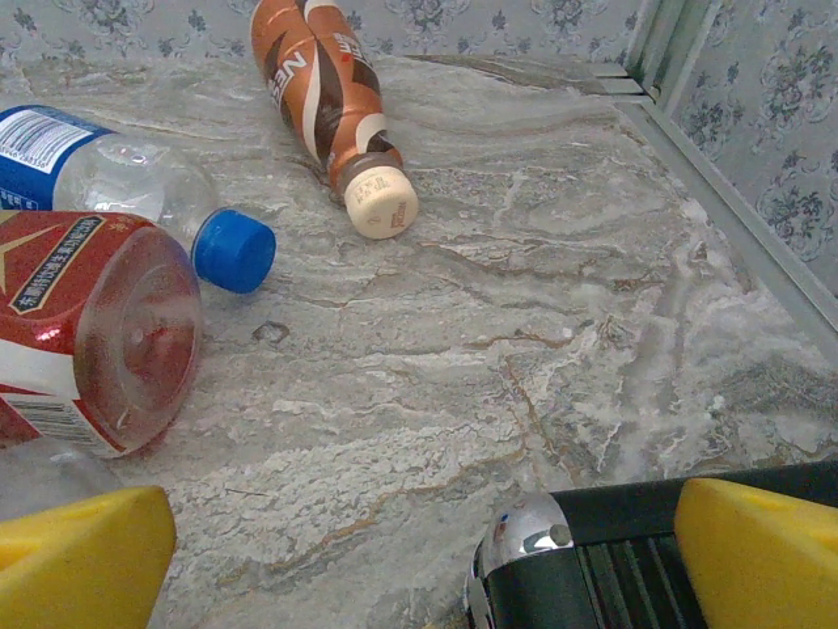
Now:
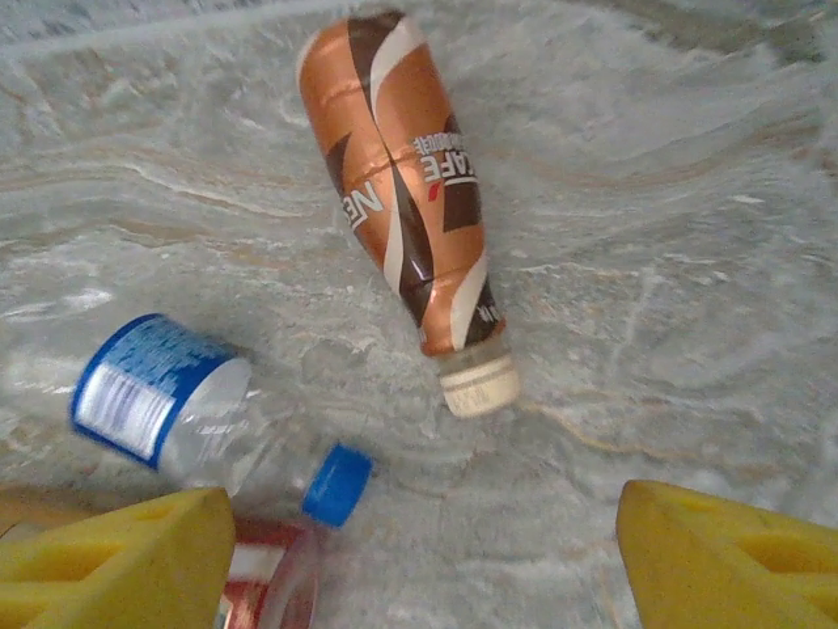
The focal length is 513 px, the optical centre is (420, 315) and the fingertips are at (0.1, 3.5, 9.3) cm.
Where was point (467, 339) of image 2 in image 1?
[369, 149]
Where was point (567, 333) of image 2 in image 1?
[456, 203]
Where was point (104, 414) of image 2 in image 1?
[14, 136]
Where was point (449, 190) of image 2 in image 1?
[357, 63]
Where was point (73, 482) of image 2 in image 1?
out of view
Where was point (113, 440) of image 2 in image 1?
[16, 158]
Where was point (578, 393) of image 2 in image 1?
[469, 237]
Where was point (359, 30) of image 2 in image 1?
out of view
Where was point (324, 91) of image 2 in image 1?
[271, 14]
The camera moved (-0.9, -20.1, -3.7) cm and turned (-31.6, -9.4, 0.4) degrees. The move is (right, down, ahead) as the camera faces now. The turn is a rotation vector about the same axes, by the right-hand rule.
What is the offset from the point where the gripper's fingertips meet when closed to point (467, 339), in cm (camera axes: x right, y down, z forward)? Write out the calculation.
Match in image 1: (369, 149)
Lens distortion: small
With the camera's turn undone = (369, 149) rotated by (31.6, 9.4, -0.4) degrees = (449, -284)
Disparity in y = -284 - 339 = -623 px
Pixels from centre = -284 - 315 = -599 px
Depth = (focal length * move down - pixels from centre * move ahead) / disparity = (513 * (-20.1) - (-599) * (-3.7)) / (-623) = (-10311.3 - 2216.3) / (-623) = -12527.6 / (-623) = 20.1 cm
Right of the camera = (x - centre x) * depth / focal length = (467 - 420) * 20.1 / 513 = 1.8 cm
Down from the camera = (y - centre y) * depth / focal length = (339 - 315) * 20.1 / 513 = 0.9 cm
Offset = (right, down, depth) - fingertips = (1.8, 0.9, 20.1) - (0.1, 3.5, 9.3) = (1.7, -2.6, 10.8) cm
Is that point where the fingertips would close? no
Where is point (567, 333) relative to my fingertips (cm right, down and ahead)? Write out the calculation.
Match in image 1: (456, 203)
Lens distortion: small
With the camera's turn undone = (456, 203) rotated by (31.6, 9.4, -0.4) degrees = (572, -192)
Disparity in y = -192 - 333 = -525 px
Pixels from centre = -192 - 315 = -507 px
Depth = (focal length * move down - pixels from centre * move ahead) / disparity = (513 * (-20.1) - (-507) * (-3.7)) / (-525) = (-10311.3 - 1875.9) / (-525) = -12187.2 / (-525) = 23.2 cm
Right of the camera = (x - centre x) * depth / focal length = (567 - 420) * 23.2 / 513 = 6.6 cm
Down from the camera = (y - centre y) * depth / focal length = (333 - 315) * 23.2 / 513 = 0.8 cm
Offset = (right, down, depth) - fingertips = (6.6, 0.8, 23.2) - (0.1, 3.5, 9.3) = (6.5, -2.7, 13.9) cm
Is that point where the fingertips would close? no
